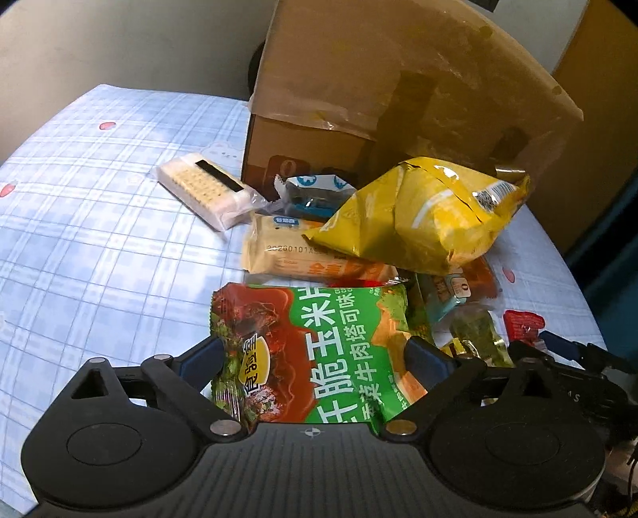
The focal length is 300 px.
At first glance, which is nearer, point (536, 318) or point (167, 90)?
point (536, 318)

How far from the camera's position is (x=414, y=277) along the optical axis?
0.242 metres

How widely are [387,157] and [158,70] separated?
1.107 m

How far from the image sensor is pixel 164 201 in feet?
0.800

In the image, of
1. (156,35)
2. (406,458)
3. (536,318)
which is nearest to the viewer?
(406,458)

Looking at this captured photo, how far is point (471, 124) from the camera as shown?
7.99 inches

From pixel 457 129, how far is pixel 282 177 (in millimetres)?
157

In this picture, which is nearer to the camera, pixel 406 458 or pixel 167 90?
pixel 406 458

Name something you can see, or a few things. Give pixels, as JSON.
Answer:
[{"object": "green corn-chip bag", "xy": [311, 351]}]

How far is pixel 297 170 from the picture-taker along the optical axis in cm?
24.9

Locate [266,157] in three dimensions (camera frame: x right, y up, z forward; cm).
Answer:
(-3.9, 9.3, 23.8)

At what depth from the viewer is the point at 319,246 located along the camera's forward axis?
219 mm

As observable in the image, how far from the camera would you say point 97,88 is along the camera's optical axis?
14.77 inches

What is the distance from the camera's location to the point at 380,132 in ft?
0.710

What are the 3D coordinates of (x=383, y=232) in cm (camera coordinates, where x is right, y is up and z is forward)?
(4.6, 2.4, 19.1)

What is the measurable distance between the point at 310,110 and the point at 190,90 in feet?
3.875

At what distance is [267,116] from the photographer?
0.683 feet

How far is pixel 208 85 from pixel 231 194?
1.216 metres
